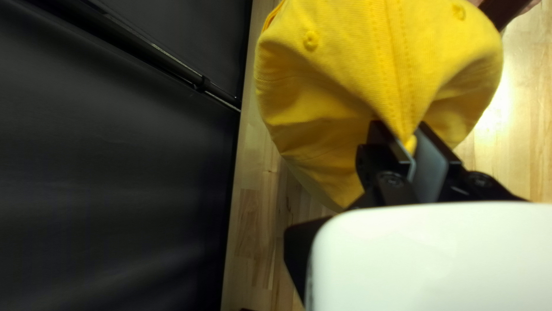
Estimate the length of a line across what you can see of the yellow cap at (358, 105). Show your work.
Actual size ~ 12.0 cm
Edges: (259, 105), (488, 105)
Apparent size = 488 - 259 = 229 px
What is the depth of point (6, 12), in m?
0.303
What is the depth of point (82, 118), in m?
0.395
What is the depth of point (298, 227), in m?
0.102
